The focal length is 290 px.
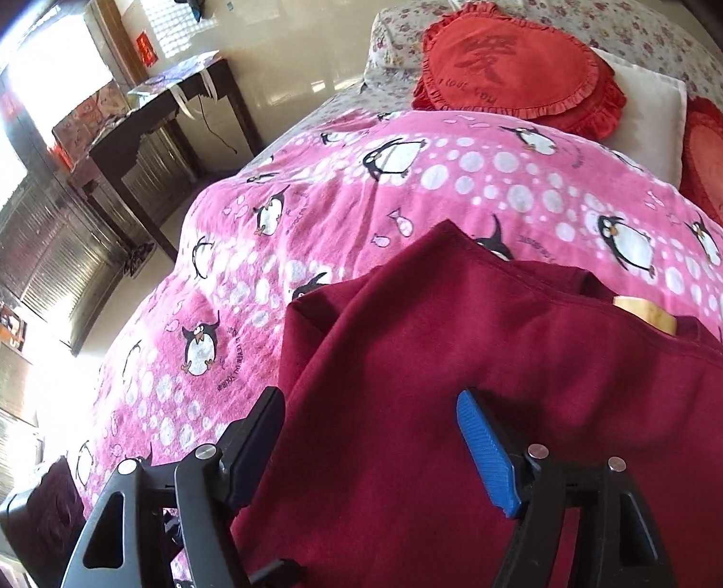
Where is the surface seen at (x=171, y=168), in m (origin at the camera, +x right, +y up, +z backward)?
(-1.407, 0.959, -1.720)

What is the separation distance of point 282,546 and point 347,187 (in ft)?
0.80

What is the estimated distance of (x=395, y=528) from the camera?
0.10 metres

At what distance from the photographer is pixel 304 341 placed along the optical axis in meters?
0.16

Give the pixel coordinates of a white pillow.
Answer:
(651,116)

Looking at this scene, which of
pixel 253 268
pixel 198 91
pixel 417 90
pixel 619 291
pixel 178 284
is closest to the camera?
pixel 619 291

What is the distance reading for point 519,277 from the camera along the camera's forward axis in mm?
126

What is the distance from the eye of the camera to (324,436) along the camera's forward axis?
0.420 ft

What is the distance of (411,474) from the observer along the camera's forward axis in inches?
4.51

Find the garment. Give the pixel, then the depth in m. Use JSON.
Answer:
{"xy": [412, 399], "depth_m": 0.127}

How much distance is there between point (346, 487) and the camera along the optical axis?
0.12m

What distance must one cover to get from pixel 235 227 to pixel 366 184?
14.2 cm

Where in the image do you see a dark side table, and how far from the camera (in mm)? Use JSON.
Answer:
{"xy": [166, 112], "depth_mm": 927}

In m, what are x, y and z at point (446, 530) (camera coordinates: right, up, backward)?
(0.039, -0.106, -0.097)

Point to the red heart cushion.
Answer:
(513, 68)

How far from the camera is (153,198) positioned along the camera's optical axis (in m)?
1.68

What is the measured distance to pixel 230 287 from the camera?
0.24 metres

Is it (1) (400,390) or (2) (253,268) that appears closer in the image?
(1) (400,390)

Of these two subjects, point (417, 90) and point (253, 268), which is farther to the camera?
point (417, 90)

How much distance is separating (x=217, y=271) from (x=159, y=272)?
1.45 m

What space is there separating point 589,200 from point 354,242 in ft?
0.58
